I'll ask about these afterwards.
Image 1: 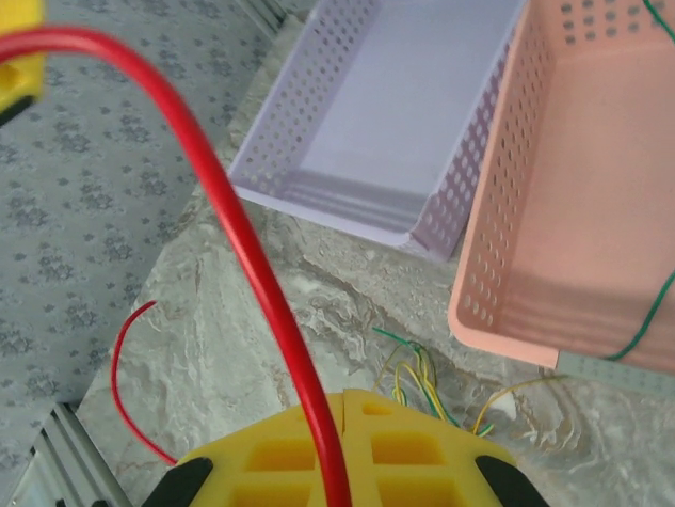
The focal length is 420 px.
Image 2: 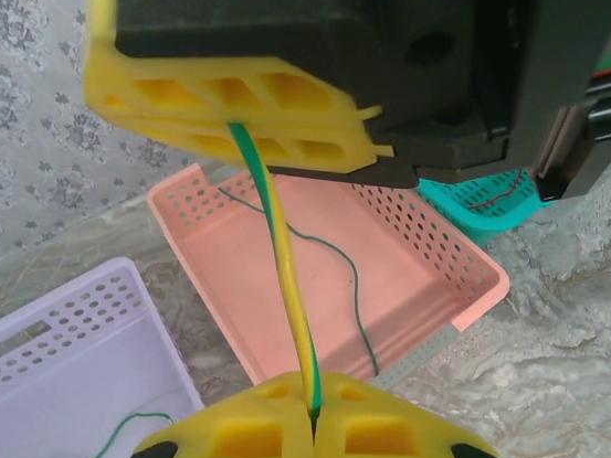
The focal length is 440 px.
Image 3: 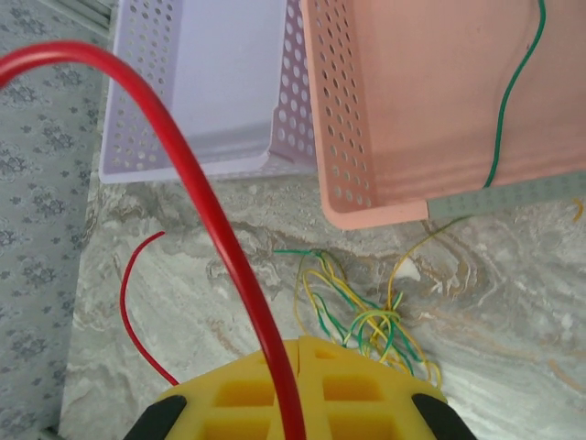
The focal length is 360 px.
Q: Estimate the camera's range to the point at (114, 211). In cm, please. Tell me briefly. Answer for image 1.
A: 63.2 centimetres, roughly.
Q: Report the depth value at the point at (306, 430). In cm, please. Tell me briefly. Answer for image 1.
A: About 7.2 centimetres from the camera.
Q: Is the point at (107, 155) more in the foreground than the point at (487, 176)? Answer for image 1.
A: no
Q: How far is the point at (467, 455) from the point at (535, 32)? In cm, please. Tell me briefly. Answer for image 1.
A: Best guess: 36.4 centimetres.
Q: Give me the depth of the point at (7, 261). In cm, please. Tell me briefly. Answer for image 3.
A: 54.7 centimetres from the camera.
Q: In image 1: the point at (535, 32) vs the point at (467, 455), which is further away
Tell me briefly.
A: The farther one is the point at (535, 32).
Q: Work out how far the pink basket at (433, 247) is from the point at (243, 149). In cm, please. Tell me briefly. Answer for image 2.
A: Roughly 36.0 centimetres.
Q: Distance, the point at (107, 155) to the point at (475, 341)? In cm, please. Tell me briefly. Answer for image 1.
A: It's about 58.5 centimetres.
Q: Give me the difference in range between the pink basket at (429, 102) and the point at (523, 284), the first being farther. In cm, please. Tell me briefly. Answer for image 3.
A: by 4.6 centimetres
